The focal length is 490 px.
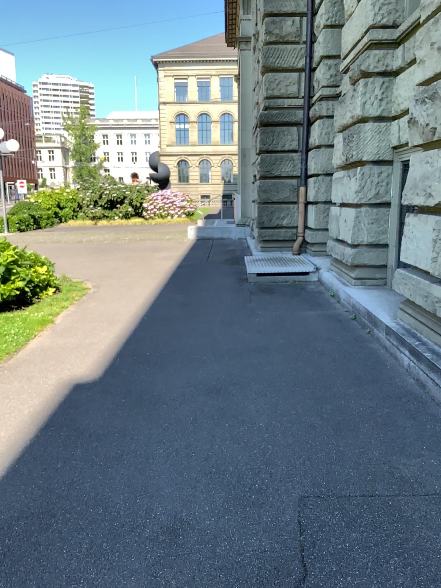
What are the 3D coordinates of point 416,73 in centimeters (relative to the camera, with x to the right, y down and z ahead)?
(167, -182, 417)

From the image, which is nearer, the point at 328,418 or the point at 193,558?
the point at 193,558

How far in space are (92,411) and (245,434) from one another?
1.09m

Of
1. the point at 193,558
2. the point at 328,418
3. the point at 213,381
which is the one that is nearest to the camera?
the point at 193,558

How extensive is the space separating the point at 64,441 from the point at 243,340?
2.17m

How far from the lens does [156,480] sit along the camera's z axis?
255 cm

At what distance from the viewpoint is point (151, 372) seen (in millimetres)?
4035

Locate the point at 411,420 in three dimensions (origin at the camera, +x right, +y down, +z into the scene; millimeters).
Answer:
(1214, 842, 3115)

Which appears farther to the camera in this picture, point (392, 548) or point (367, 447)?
point (367, 447)

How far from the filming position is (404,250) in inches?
179

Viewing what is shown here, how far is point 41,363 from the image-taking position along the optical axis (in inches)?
167

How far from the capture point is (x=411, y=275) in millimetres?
4348

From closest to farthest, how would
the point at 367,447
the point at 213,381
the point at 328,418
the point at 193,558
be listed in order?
the point at 193,558
the point at 367,447
the point at 328,418
the point at 213,381

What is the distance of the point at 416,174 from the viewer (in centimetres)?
422

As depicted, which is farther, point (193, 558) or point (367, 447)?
point (367, 447)

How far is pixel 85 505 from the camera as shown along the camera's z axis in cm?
236

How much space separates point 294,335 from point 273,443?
202 centimetres

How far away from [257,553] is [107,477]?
3.00 ft

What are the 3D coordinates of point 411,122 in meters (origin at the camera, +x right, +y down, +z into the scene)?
(1.65, -1.42, 4.22)

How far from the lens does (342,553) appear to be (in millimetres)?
2045

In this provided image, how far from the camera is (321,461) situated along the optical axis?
269 cm

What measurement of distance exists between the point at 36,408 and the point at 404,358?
2886 mm

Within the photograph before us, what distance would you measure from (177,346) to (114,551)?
8.52ft
